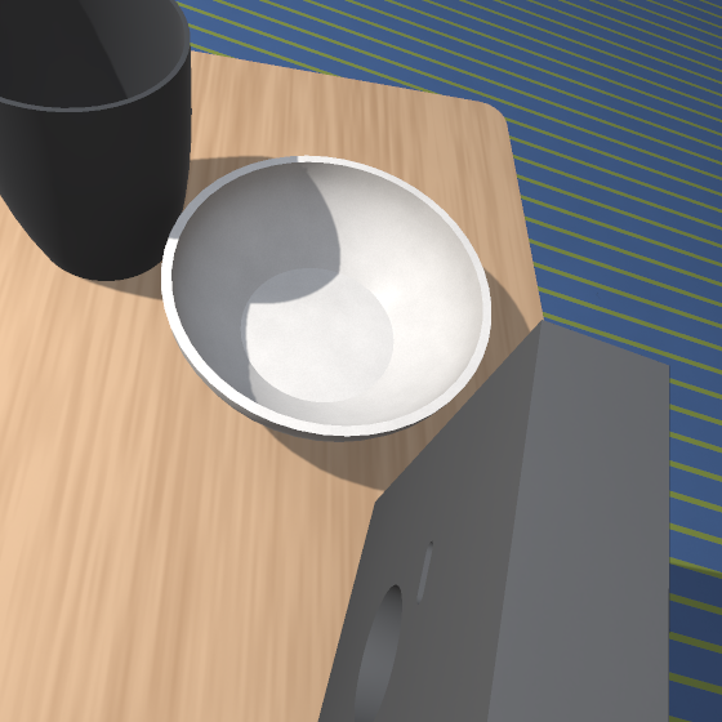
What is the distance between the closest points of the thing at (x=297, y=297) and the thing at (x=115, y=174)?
7 millimetres.
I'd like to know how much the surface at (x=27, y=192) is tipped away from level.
87 degrees.
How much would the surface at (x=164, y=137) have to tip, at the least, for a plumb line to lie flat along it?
1 degree.
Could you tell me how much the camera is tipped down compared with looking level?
60 degrees.
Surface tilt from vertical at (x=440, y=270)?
28 degrees.
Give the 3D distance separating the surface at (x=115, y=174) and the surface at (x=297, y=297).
102 millimetres.
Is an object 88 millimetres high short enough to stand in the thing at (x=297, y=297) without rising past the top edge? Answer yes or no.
No.
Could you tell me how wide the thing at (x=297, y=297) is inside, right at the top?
128 millimetres.
